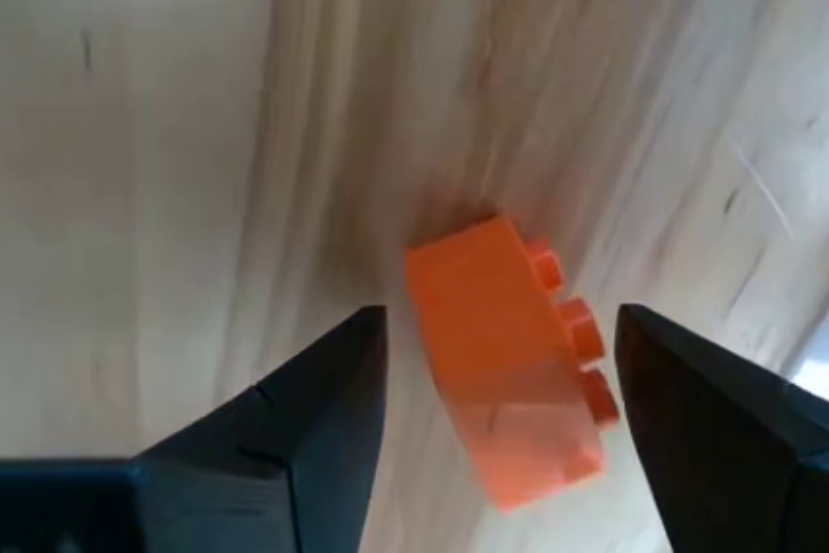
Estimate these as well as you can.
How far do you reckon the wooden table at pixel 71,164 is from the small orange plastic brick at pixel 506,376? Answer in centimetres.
6.9

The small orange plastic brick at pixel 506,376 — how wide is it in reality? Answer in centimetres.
2.1

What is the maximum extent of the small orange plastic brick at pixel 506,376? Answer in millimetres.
43

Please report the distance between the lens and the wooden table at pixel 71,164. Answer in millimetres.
89

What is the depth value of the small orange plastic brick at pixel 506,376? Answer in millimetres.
90

